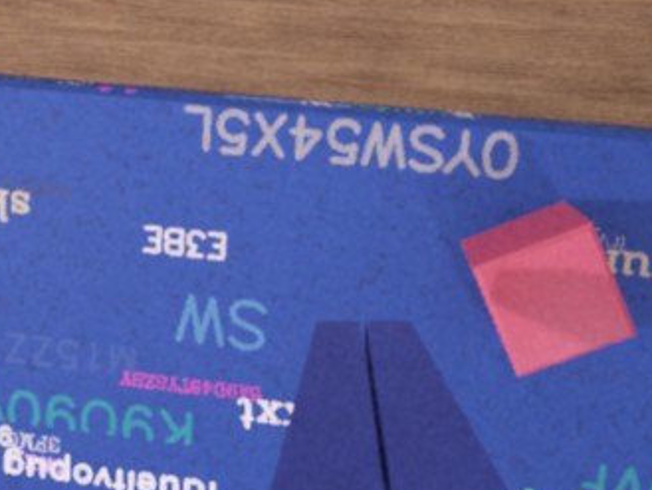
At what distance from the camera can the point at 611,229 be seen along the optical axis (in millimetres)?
194

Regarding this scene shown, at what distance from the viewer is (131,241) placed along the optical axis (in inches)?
8.02

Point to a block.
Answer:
(547, 286)

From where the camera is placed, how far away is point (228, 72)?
859 millimetres

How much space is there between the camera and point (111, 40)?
0.859 m

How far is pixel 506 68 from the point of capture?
83.7cm

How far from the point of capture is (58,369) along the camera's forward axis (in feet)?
0.704

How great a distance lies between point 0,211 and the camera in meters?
0.204
